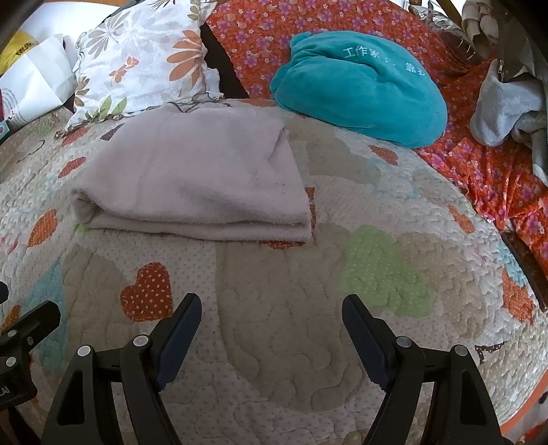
Give me the range from the camera to the spot at pixel x=336, y=142. Give it in inches. Digits only. Answer: 12.8
distance camera the spot at pixel x=121, y=117
Give it in inches. Digits only. Answer: 14.5
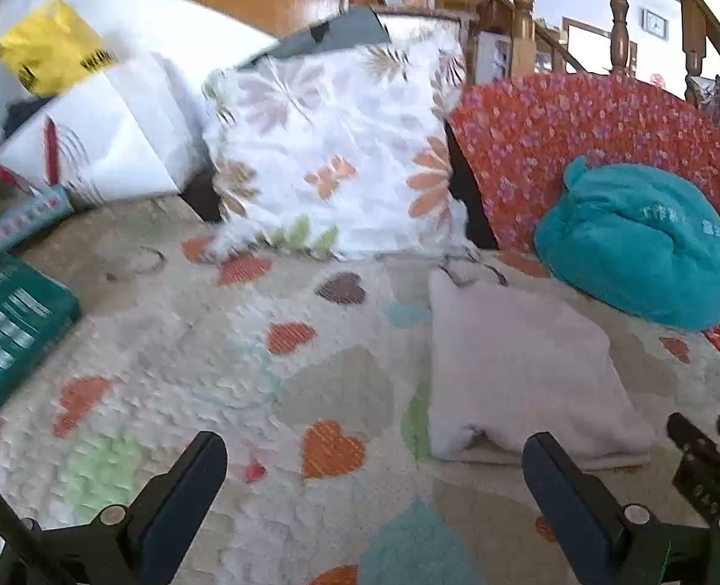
Give me the range from the camera to the floral pillow at pixel x=338, y=153. Give it in inches. Digits only. Answer: 22.1
distance camera the heart-patterned quilt at pixel x=271, y=383
Give it in inches. Digits only. Answer: 13.9
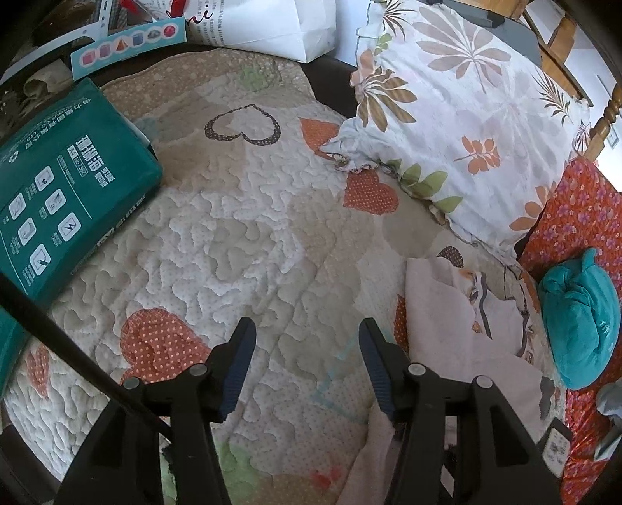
Give me the range from the camera to the spot at pixel x=222, y=108. Give it in inches. Digits only. Answer: 11.7
distance camera the pale pink small garment at pixel x=459, y=322
Give it in inches. Digits only. Answer: 9.2
